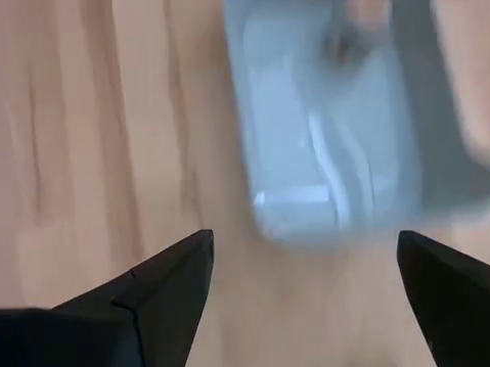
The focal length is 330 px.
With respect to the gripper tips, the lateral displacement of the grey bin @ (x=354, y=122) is 5.2 cm right.
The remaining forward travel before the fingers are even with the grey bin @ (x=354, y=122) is 16.6 cm.
